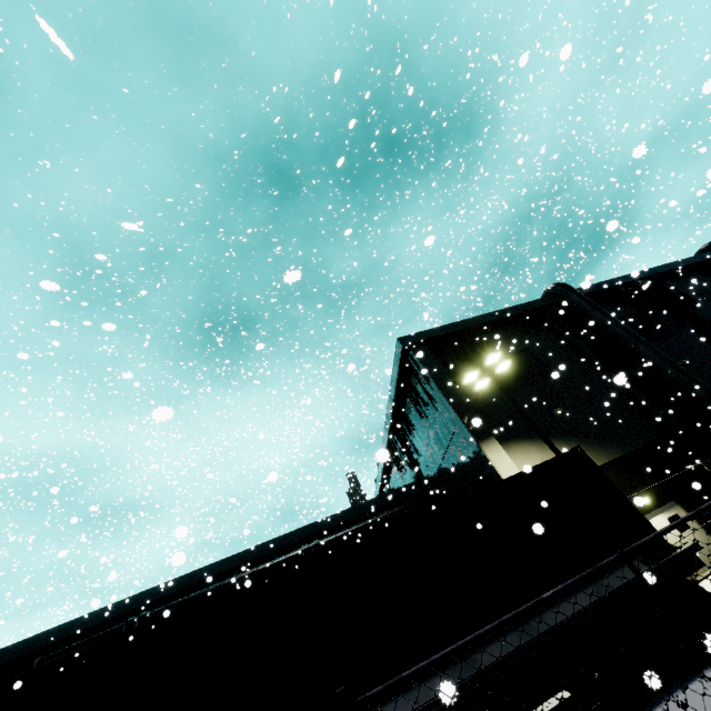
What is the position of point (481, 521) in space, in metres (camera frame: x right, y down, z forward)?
(2.77, 3.64, 7.80)

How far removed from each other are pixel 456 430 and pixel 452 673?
48.9ft

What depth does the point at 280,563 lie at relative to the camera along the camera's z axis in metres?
21.5

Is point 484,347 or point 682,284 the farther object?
point 682,284

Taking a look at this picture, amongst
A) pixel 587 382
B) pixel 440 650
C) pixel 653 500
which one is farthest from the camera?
pixel 587 382

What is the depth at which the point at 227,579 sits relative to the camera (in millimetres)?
21219

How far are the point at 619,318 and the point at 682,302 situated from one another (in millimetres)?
4866

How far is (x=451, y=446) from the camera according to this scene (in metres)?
21.3

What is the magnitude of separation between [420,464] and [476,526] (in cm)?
1984

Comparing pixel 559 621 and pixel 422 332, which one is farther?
pixel 422 332

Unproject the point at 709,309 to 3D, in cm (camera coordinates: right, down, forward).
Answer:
(2583, -337, 2595)

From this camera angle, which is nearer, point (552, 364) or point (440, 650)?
point (440, 650)

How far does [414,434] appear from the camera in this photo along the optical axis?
86.4 feet

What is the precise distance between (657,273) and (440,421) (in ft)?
70.4

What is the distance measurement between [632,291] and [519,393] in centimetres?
1546

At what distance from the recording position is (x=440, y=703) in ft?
18.5

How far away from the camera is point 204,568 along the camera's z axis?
21.9m

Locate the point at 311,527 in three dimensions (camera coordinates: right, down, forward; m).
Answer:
(-2.92, 11.41, 23.62)

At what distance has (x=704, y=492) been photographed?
16.5 m

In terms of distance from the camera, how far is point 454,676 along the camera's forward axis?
5.93m

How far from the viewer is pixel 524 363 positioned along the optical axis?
72.3 feet

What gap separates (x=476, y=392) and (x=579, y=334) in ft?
28.7

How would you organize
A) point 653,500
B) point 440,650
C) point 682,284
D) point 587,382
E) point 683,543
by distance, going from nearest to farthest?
point 440,650 < point 683,543 < point 653,500 < point 587,382 < point 682,284
